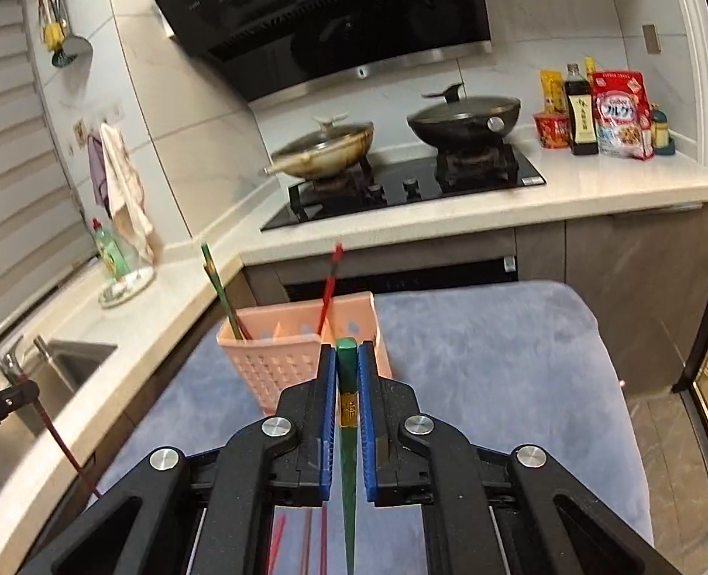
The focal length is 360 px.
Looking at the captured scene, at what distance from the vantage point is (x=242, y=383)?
550mm

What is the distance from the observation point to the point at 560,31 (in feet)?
2.79

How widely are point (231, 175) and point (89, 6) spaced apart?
76.8 centimetres

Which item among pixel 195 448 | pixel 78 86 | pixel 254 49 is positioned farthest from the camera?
pixel 254 49

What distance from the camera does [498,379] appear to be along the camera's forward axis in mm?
429

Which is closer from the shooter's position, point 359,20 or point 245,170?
point 359,20

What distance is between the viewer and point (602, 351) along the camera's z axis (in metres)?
0.40

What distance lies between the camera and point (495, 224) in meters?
0.72

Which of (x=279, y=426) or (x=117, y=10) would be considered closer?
(x=279, y=426)

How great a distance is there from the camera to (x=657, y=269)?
67.2cm

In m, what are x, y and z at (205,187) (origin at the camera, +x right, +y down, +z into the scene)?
(-0.446, -0.297, 0.997)

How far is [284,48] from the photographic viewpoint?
0.97 m

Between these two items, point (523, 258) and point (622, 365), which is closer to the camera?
point (523, 258)

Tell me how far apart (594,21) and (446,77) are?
24.47 inches

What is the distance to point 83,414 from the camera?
468 mm

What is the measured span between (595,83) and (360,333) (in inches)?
38.31

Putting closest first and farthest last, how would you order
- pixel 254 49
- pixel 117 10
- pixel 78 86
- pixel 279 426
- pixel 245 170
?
pixel 279 426, pixel 117 10, pixel 78 86, pixel 254 49, pixel 245 170

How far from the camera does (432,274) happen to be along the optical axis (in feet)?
2.73

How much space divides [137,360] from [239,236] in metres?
0.52

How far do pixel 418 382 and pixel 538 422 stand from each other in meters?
0.17

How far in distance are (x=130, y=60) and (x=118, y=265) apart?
0.65 metres

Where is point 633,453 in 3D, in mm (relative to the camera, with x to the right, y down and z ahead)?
(297, 183, 270)

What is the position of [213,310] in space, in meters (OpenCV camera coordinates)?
(-0.325, 0.057, 0.800)
